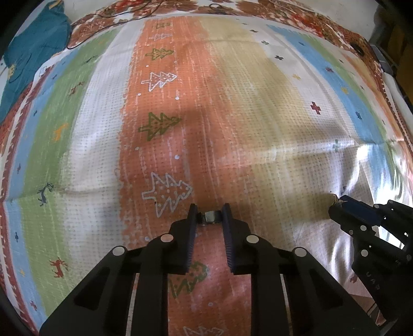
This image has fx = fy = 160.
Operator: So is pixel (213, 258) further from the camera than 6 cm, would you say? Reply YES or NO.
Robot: YES
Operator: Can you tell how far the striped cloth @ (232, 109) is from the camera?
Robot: 14.8 cm
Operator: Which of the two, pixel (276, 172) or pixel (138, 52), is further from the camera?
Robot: pixel (138, 52)
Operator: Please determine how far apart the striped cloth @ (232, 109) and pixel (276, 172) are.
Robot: 7.4 cm
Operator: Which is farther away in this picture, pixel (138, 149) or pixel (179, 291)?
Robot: pixel (138, 149)
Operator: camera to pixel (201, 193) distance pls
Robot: 12.3 cm
